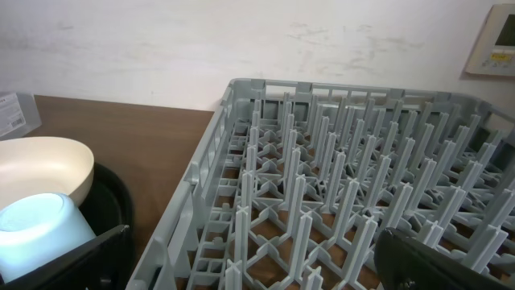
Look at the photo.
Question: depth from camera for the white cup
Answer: 20.2 cm

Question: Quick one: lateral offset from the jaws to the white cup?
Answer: Left by 16.5 cm

